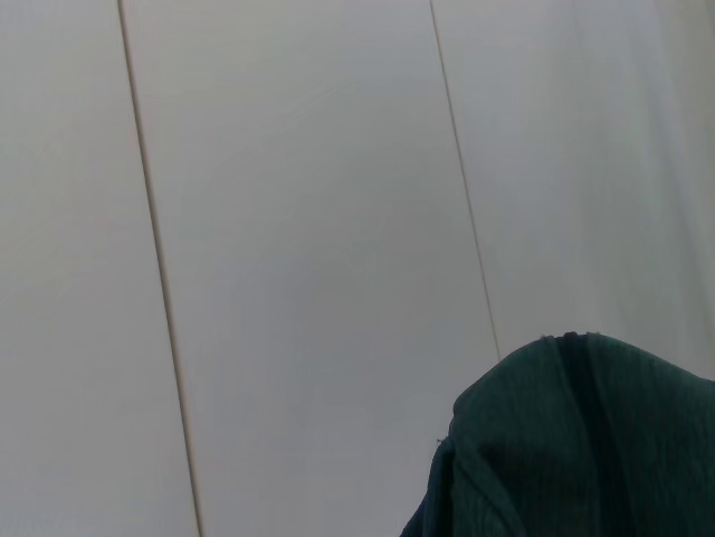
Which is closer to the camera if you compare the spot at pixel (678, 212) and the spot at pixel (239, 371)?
the spot at pixel (239, 371)
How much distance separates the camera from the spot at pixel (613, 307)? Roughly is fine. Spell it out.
ninety centimetres
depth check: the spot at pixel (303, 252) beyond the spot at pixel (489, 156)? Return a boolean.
false
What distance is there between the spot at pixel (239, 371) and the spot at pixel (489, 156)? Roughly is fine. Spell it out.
forty centimetres
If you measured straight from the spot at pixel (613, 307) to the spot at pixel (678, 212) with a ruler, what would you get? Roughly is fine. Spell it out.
thirty-two centimetres
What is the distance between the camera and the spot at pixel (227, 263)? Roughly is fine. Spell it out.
forty-nine centimetres
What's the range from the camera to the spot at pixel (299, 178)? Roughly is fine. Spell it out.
fifty-five centimetres
